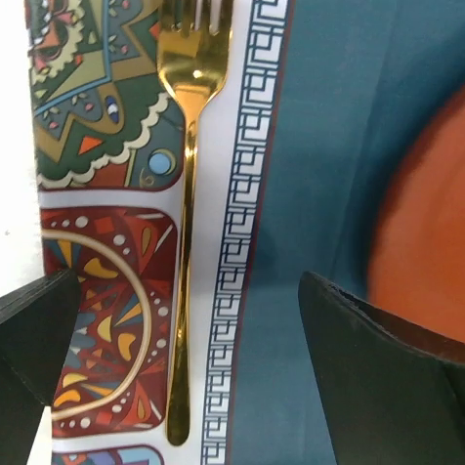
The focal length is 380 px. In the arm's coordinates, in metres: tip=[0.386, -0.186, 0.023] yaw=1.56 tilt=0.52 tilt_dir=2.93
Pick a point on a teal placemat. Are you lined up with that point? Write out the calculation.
Teal placemat: at (321, 192)
Where the gripper would land: (185, 266)
Gap right in the picture ≈ 0.055 m
Gap up in the picture ≈ 0.030 m
Picture right, in the arm's axes = (cos(yaw), sin(yaw)) = (cos(1.56), sin(1.56)) = (0.011, 1.000)
Picture up, in the arm's axes = (-sin(yaw), cos(yaw)) = (-1.000, 0.011)
Move = gap right · picture right + gap up · picture up = 0.055 · (0.011, 1.000) + 0.030 · (-1.000, 0.011) = (-0.029, 0.055) m
New position = tip + move = (0.386, -0.186) + (-0.029, 0.055) = (0.357, -0.131) m
Length of the move = √((-0.029)² + 0.055²) = 0.062 m
Lined up (within 0.02 m)? 0.062 ≥ 0.02, so no
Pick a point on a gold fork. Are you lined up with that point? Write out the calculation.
Gold fork: at (187, 222)
Where the gripper would land: (185, 266)
Gap right in the picture ≈ 0.001 m
Gap up in the picture ≈ 0.019 m
Picture right, in the arm's axes = (cos(yaw), sin(yaw)) = (cos(1.56), sin(1.56)) = (0.011, 1.000)
Picture up, in the arm's axes = (-sin(yaw), cos(yaw)) = (-1.000, 0.011)
Move = gap right · picture right + gap up · picture up = 0.001 · (0.011, 1.000) + 0.019 · (-1.000, 0.011) = (-0.019, 0.001) m
New position = tip + move = (0.386, -0.186) + (-0.019, 0.001) = (0.367, -0.185) m
Length of the move = √((-0.019)² + 0.001²) = 0.019 m
Lined up (within 0.02 m)? 0.019 < 0.02, so yes
